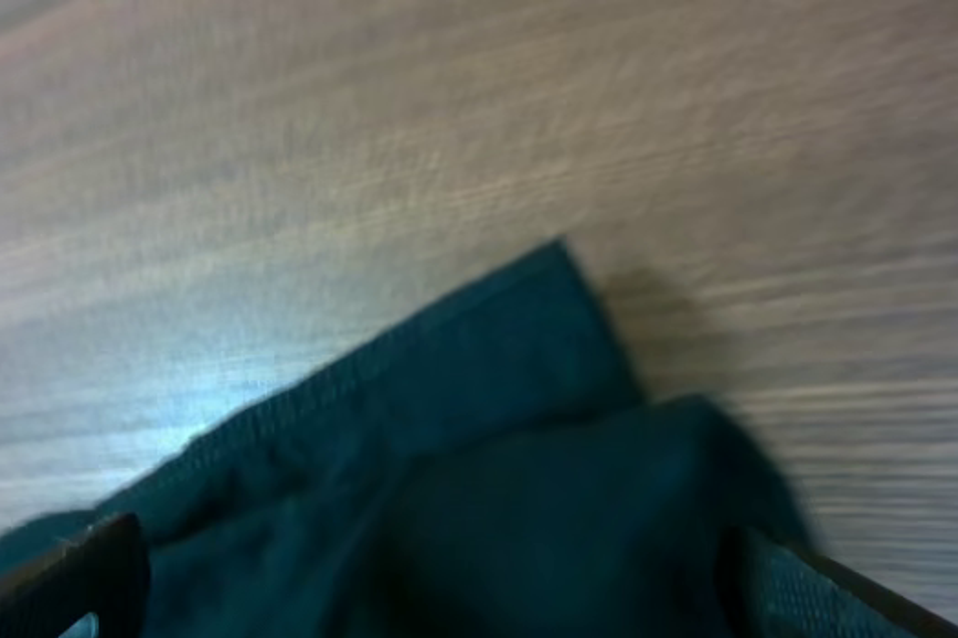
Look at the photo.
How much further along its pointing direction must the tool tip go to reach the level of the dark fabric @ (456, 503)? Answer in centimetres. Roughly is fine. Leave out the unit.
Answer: 5
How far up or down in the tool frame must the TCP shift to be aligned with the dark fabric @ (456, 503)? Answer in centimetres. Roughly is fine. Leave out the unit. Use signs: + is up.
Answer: -3
